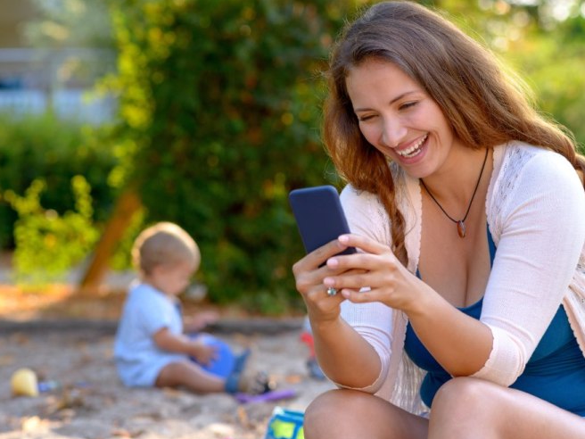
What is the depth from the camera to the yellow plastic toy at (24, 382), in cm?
460.5
